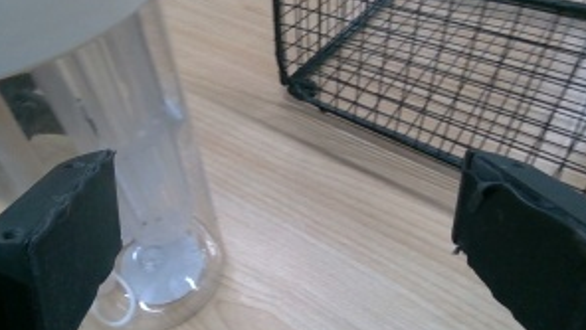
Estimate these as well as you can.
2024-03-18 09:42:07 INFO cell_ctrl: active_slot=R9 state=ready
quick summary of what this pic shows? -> A clear cylindrical container with a pale top and a black wire mesh basket sit on a light wood-grain surface, with two dark gripper fingers at the sides.
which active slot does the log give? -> The active slot is R9.
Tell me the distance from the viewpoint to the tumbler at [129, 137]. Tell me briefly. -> It's 5.0 inches away.
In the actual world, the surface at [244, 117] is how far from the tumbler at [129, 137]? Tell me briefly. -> It's about 6.2 inches.
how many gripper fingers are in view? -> two fingers
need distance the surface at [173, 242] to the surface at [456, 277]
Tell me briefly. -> About 5.0 inches.
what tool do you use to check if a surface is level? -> a spirit level
